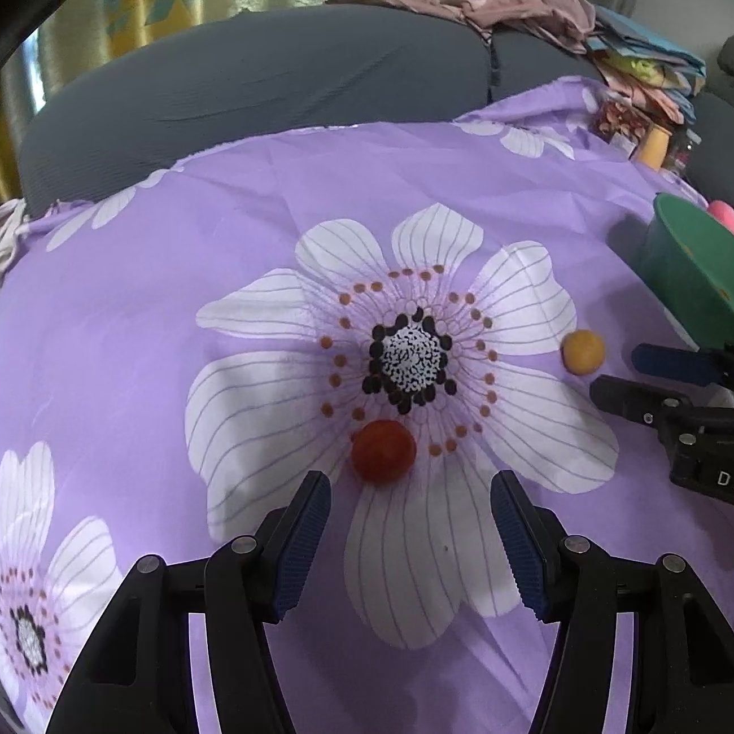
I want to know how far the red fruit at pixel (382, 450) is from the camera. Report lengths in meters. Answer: From where the picture was taken, the red fruit at pixel (382, 450) is about 0.14 m away.
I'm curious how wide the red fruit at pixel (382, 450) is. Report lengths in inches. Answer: To grasp the red fruit at pixel (382, 450), the gripper must open about 1 in.
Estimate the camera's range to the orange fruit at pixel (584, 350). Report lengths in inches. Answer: The orange fruit at pixel (584, 350) sits 7 in from the camera.
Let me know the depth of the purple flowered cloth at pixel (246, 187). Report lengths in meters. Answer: The camera sees the purple flowered cloth at pixel (246, 187) at a depth of 0.25 m.
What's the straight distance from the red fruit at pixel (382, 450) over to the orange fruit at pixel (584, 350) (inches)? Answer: The red fruit at pixel (382, 450) and the orange fruit at pixel (584, 350) are 5 in apart.
